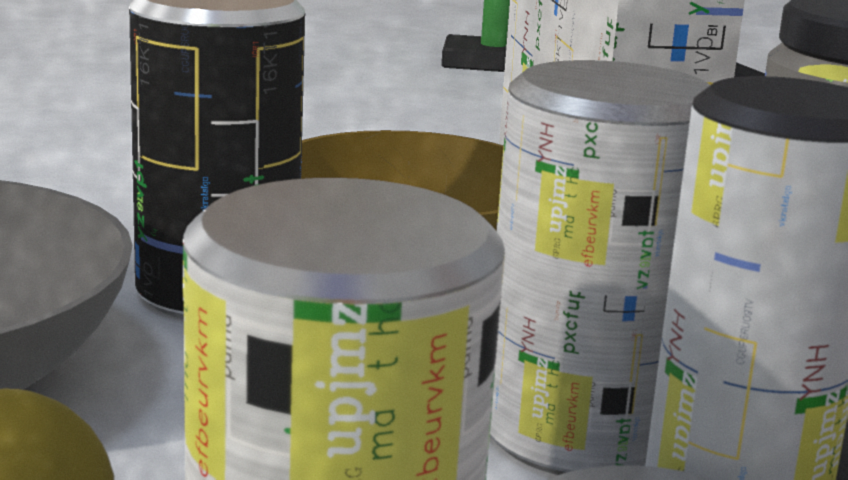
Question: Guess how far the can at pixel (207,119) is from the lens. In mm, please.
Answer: roughly 482 mm

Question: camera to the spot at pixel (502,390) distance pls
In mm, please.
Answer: roughly 420 mm

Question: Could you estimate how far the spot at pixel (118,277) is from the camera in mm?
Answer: roughly 429 mm

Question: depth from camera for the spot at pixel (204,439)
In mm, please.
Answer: roughly 298 mm

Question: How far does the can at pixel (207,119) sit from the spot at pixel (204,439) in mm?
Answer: roughly 207 mm

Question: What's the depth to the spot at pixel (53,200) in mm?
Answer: roughly 502 mm

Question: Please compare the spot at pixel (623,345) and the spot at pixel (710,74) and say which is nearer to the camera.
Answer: the spot at pixel (623,345)

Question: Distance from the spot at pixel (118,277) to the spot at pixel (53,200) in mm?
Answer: roughly 89 mm

